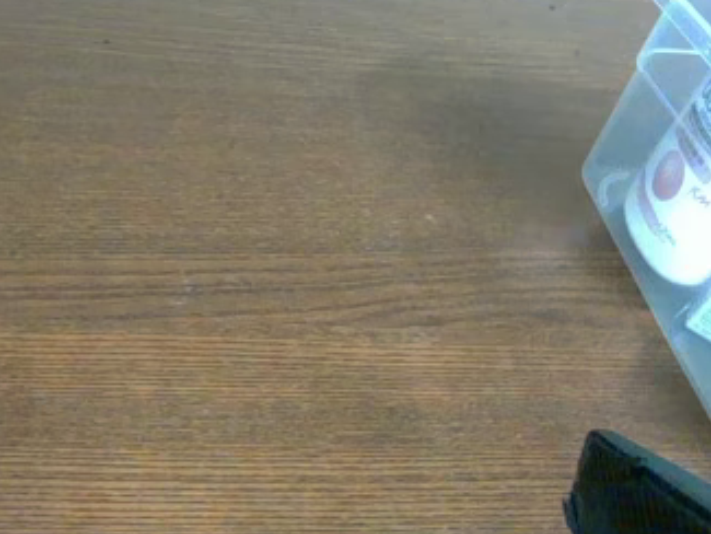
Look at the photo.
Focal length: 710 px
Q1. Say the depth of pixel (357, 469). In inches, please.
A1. 9.7 inches.

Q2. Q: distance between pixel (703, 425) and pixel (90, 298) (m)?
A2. 0.236 meters.

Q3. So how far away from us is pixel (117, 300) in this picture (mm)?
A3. 264 millimeters.

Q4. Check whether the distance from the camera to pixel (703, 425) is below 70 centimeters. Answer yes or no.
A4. Yes.

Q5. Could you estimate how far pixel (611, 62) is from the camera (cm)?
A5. 45.9 centimeters.

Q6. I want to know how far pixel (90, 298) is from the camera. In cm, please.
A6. 26.2 centimeters.

